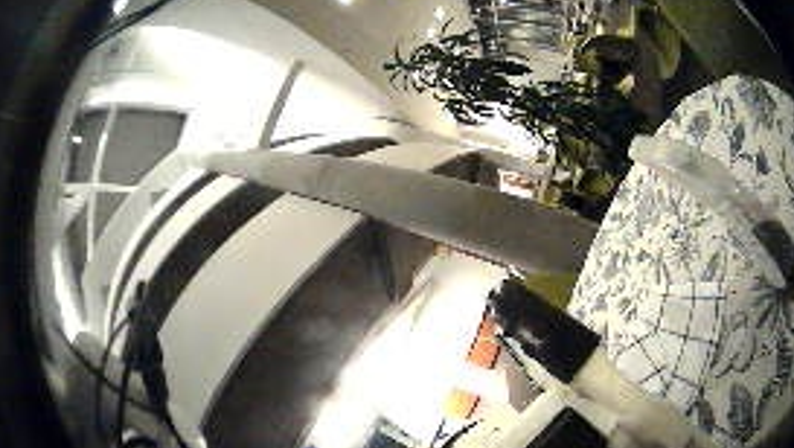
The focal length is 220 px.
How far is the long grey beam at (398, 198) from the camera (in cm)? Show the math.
Actual size ≈ 59.0 cm
Endpoints: (390, 225), (407, 169)
Size in the image = √((407 − 390)² + (225 − 169)²) = 59 px
Depth = focal length × actual size / size in the image = 220 × 59.0 / 59 = 220.0 cm
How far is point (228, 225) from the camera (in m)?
2.65
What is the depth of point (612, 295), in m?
0.46
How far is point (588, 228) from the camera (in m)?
1.63
